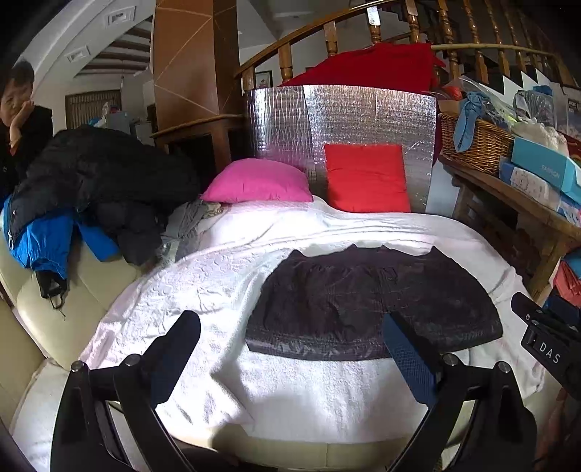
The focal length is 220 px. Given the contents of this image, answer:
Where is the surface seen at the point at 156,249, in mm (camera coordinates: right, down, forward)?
(-439, -3, 644)

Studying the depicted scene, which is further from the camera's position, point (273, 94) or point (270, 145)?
point (270, 145)

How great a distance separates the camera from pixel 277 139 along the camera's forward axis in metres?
1.066

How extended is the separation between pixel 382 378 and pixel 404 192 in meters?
0.881

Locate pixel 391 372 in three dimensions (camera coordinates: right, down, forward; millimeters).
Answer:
(174, 207, 306)

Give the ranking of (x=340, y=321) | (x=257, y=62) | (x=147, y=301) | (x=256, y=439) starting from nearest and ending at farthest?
(x=256, y=439) < (x=340, y=321) < (x=147, y=301) < (x=257, y=62)

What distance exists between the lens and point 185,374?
33.1cm

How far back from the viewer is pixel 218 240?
2.550ft

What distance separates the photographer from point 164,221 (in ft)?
2.186

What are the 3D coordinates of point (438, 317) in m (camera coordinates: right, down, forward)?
(0.262, 0.119, 0.313)

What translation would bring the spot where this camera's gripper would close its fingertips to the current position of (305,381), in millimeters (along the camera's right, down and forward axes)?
(27, 182, 191)

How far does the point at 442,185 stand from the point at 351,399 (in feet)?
4.134

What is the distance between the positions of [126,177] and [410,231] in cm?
91.1

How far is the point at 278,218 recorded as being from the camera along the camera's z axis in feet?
2.517

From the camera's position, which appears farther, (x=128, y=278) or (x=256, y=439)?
(x=128, y=278)

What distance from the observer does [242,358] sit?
1.196 feet

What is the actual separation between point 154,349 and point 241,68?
1336mm

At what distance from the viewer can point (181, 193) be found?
2.295 ft

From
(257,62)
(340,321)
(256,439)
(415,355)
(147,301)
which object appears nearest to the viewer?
(415,355)

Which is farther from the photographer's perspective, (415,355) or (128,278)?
(128,278)

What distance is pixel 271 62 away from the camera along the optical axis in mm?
3274

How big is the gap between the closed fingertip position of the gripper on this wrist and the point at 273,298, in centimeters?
29.4

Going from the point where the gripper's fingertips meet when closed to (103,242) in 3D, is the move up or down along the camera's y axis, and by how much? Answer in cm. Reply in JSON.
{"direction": "up", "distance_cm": 5.6}

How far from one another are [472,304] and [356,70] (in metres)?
1.105

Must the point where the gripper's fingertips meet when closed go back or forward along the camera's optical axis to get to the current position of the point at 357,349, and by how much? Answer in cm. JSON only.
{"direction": "forward", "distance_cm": 18.3}

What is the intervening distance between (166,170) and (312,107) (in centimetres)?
75.3

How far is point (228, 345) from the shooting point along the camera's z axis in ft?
1.230
